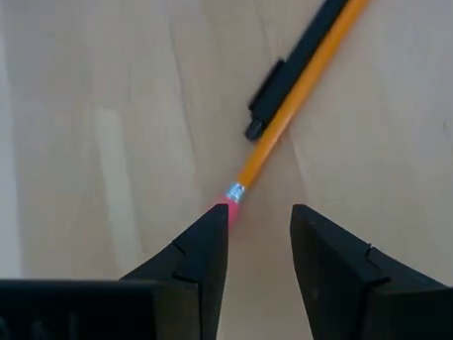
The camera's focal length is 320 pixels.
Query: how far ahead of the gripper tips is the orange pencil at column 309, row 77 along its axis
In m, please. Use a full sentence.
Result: Measured along the approach axis, the fingertips are short of the orange pencil at column 309, row 77 by 0.060 meters.
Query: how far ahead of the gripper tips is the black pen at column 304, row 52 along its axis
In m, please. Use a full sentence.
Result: Measured along the approach axis, the fingertips are short of the black pen at column 304, row 52 by 0.066 meters.
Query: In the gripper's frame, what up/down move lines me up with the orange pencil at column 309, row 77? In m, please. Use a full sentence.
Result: In gripper coordinates, the vertical correction needed to align with the orange pencil at column 309, row 77 is 0.042 meters up.
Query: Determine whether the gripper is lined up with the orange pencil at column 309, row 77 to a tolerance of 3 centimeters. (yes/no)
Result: no
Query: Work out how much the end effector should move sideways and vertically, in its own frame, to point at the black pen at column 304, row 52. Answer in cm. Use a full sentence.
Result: Aligning the claw with the black pen at column 304, row 52 in gripper coordinates takes 2.4 centimeters to the right and 5.4 centimeters up.
